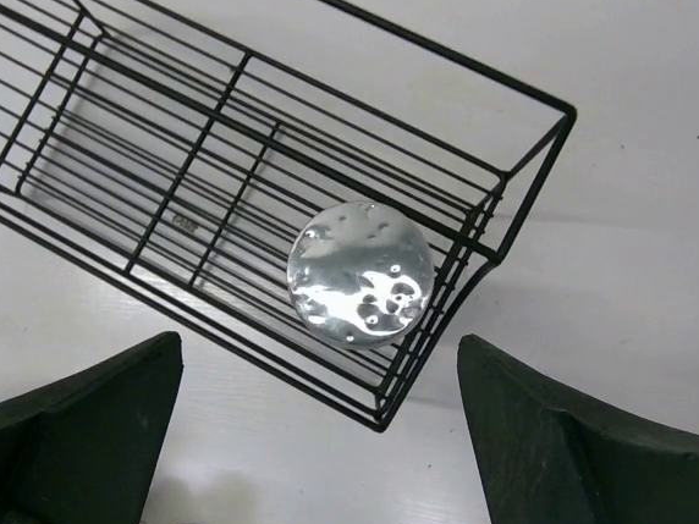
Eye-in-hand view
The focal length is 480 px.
**How far should you strafe to line up with the rack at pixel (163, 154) (m)? No need to be exact.**
Left 0.18 meters.

**remaining fingertip advance to the rack (m)? No need to be exact.**
Around 0.34 meters.

